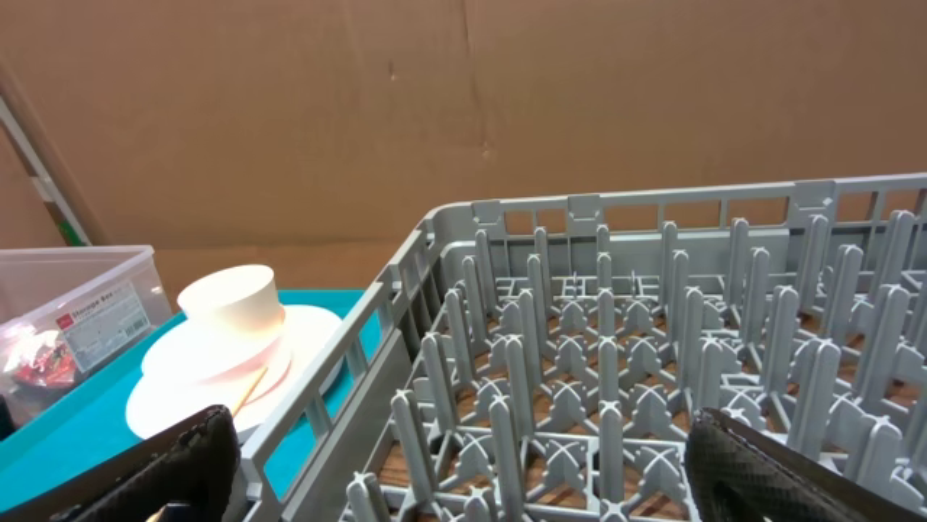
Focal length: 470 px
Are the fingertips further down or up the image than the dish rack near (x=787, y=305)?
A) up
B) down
B
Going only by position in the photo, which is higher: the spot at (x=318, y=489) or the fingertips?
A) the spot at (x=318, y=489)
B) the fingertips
B
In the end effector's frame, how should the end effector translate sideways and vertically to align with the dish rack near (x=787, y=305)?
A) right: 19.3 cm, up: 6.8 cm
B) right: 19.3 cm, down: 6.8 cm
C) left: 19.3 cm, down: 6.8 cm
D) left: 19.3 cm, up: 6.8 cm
B
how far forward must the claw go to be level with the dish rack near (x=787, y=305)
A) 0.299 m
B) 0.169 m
B
